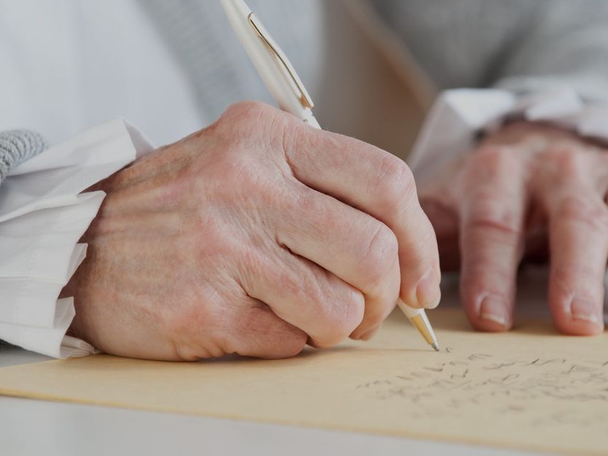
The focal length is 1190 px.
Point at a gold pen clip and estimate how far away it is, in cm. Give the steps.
Position in the image: (282, 61)
Opposite edges: (250, 13), (312, 108)
Size in pixels = sqrt((312 - 250)^2 + (108 - 13)^2) = 113 px
Physical size ≈ 3.5 cm
Depth = focal length * physical size / size in pixels = 1190 * 3.5 / 113 = 36.9 cm
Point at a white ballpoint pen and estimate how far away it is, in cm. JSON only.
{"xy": [284, 87], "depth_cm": 36.6}
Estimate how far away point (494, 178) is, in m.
0.46
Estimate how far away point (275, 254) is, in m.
0.35
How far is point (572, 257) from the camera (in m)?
0.41
